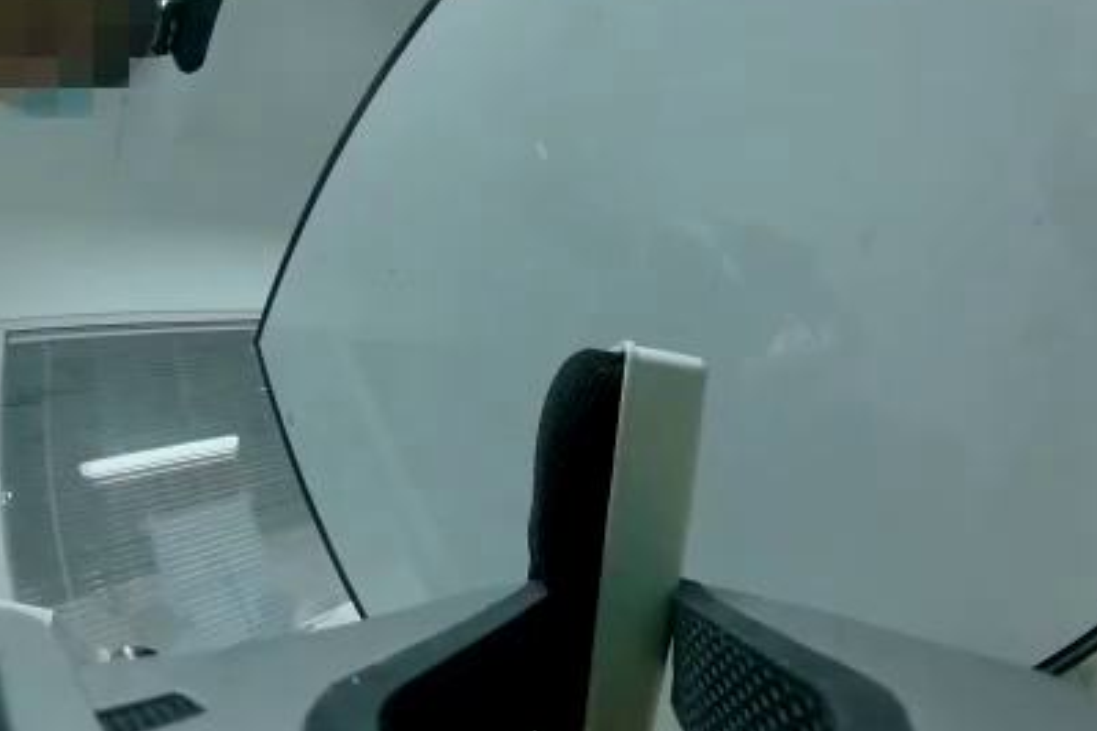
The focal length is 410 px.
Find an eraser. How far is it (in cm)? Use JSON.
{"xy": [619, 526], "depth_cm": 9.1}
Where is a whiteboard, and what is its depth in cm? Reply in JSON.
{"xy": [916, 196], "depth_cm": 19.1}
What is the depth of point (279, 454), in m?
1.157
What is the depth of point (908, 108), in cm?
18.7
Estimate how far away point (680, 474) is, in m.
0.094
